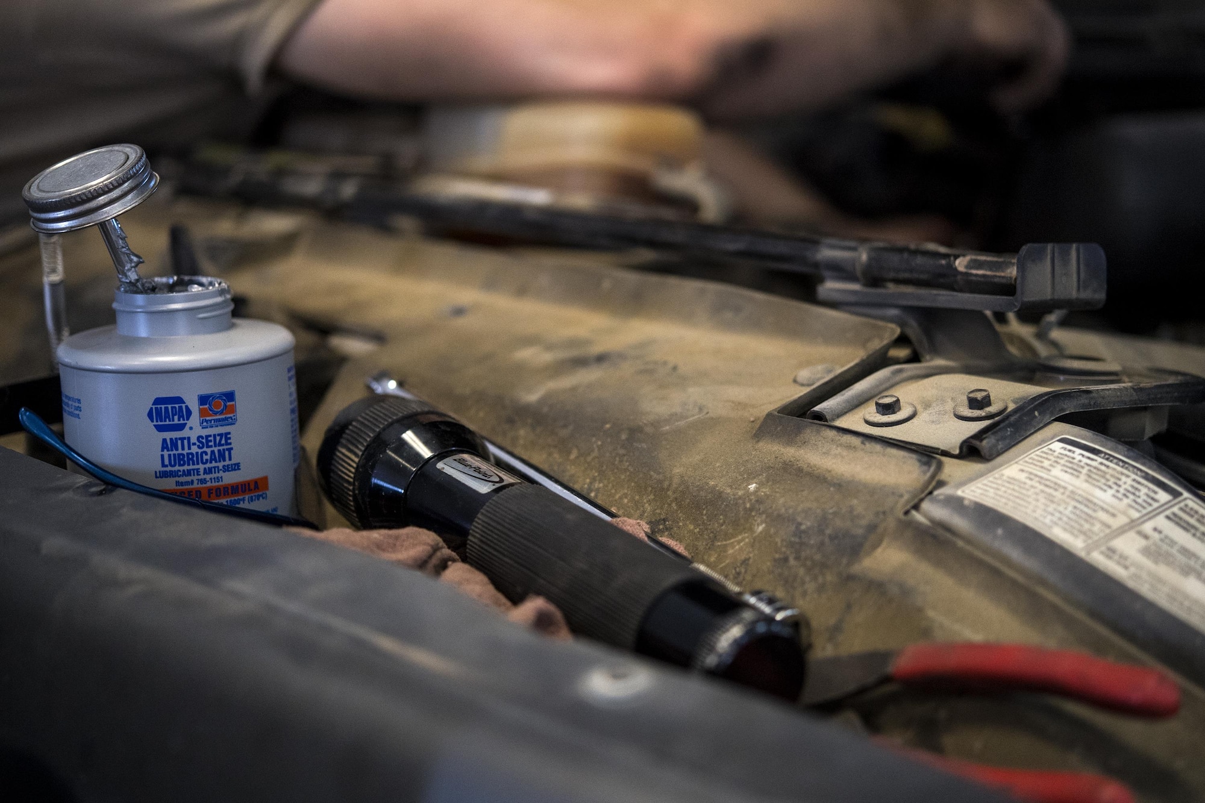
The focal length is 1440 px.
longest dimension the napa anti-seize lubricant can
Reply in plain English.
14.1 cm.

longest dimension the metal screw-on lid
Reply in plain English.
4.6 cm.

narrower than 4 cm, the napa anti-seize lubricant can? (yes/no)
No

Who's farther from the camera here, the napa anti-seize lubricant can or the red plier handle at [1040, 674]? Reply in plain English.
The more distant is the napa anti-seize lubricant can.

i need the depth for the metal screw-on lid
Reply in plain English.
It's 50.6 cm away.

what's the real distance the napa anti-seize lubricant can at [169, 358] to the metal screw-on lid at [89, 188]
Reply in plain English.
It comes to 6.6 cm.

